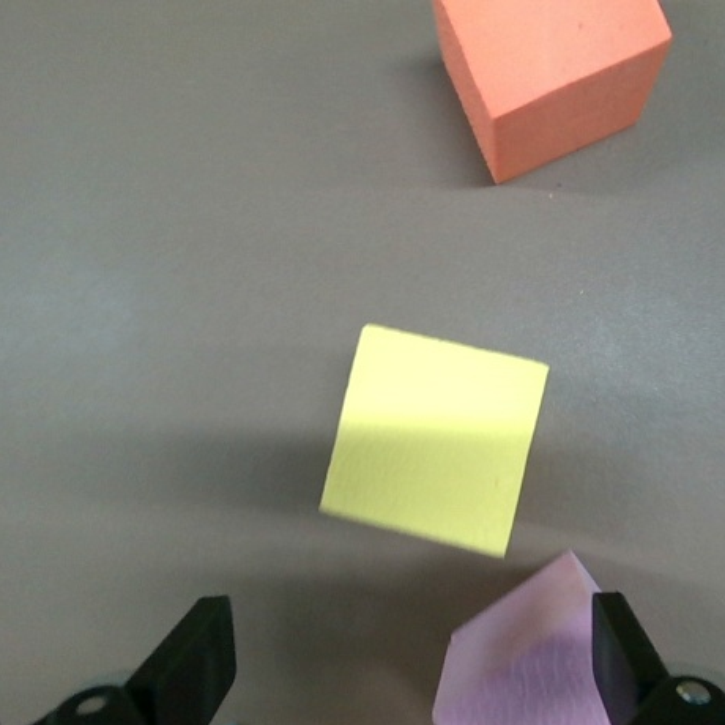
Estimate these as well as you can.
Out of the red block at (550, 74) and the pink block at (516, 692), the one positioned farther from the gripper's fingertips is the red block.
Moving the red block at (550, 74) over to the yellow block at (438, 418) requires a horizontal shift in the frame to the left.
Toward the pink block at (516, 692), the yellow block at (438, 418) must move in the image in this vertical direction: down.
